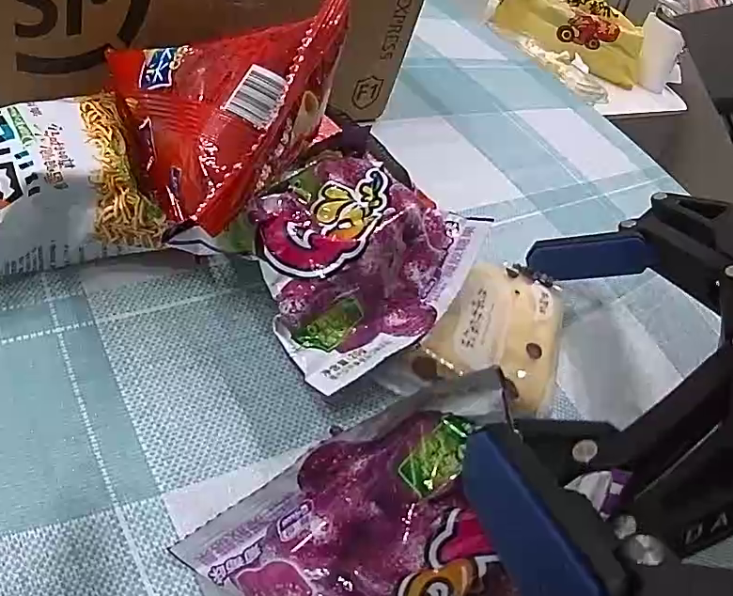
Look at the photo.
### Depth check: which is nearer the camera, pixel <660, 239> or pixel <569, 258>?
Pixel <660, 239>

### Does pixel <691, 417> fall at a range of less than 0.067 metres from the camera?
No

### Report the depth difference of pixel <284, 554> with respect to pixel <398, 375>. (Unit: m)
About -0.059 metres

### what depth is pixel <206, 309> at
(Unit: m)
About 0.201 metres

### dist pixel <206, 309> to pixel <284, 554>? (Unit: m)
About 0.097 metres

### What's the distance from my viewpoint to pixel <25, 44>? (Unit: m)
About 0.179 metres

